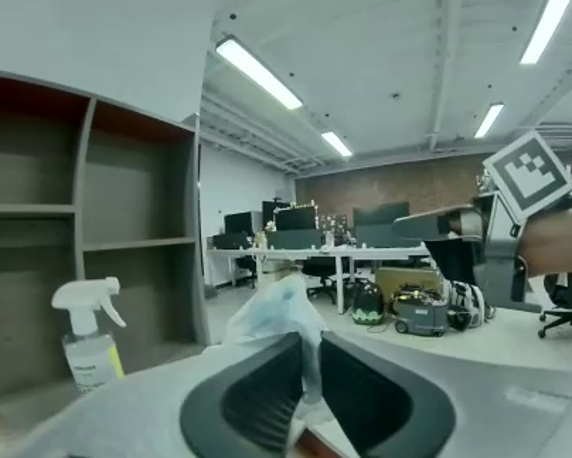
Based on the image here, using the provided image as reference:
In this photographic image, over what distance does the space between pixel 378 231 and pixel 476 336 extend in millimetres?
1388

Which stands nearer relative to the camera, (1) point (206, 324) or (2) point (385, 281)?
(1) point (206, 324)

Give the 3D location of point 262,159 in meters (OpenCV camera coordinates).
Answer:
(-0.511, -1.495, 4.474)

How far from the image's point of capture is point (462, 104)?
2.48 meters

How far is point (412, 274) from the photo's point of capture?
75.83 inches

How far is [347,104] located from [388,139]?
178.0 centimetres

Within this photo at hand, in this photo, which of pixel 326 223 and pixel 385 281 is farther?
pixel 326 223

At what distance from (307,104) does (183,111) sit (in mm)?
2829

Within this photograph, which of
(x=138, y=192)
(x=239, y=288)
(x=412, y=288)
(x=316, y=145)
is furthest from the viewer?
(x=316, y=145)

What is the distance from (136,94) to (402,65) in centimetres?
281.2

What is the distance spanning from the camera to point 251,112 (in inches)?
118.08

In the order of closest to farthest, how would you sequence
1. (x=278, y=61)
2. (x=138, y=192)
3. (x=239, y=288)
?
(x=138, y=192)
(x=278, y=61)
(x=239, y=288)

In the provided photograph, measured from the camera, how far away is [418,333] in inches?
62.58

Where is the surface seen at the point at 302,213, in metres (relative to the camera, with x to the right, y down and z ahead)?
(0.203, -0.197, 2.660)

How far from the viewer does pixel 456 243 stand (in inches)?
7.68

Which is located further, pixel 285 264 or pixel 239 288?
pixel 239 288

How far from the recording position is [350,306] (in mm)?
2378

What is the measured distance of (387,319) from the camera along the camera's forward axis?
1957 millimetres

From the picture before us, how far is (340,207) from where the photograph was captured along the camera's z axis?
506.3 cm

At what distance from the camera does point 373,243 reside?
7.039 feet

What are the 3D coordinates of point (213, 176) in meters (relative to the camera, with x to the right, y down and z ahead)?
(-1.348, -0.965, 3.804)

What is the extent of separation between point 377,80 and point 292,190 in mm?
3462

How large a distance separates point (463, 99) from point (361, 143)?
2258mm
